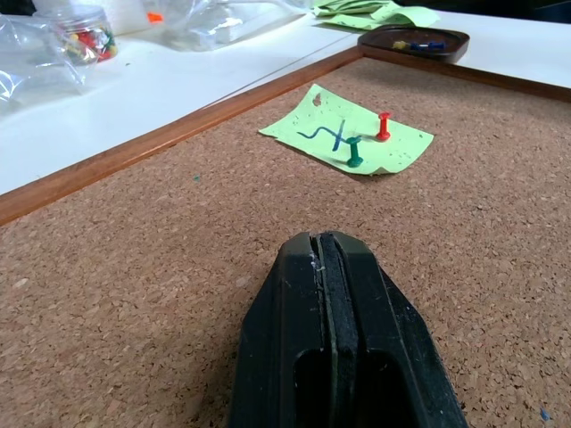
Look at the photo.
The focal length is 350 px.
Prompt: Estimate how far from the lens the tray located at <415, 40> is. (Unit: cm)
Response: Approx. 32.4 centimetres

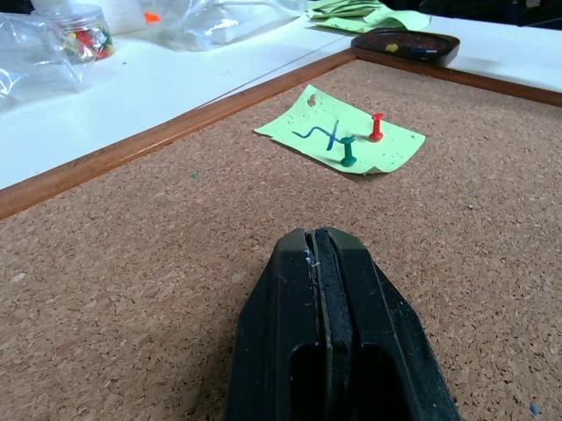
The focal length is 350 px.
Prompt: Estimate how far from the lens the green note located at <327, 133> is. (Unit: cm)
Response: Approx. 18.9 centimetres

